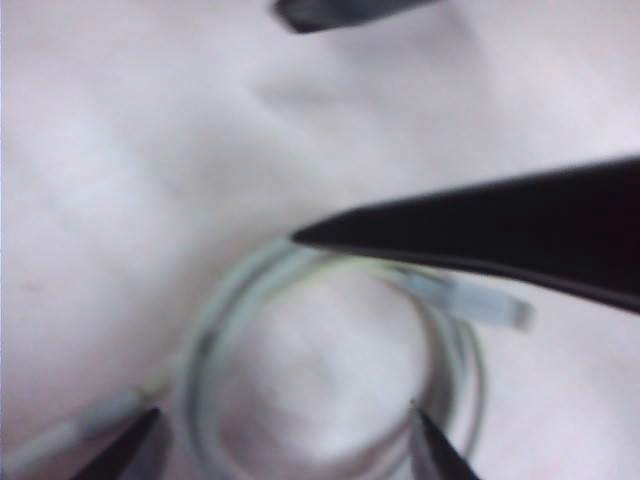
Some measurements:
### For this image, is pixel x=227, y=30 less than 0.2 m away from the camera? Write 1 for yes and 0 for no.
1

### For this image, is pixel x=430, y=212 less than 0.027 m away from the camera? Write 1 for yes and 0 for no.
0

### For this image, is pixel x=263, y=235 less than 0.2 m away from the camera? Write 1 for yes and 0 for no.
1

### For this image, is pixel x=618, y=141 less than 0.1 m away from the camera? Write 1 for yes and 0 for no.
0

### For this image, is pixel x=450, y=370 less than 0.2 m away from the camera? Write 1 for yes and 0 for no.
1

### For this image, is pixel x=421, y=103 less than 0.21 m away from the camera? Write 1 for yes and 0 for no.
1

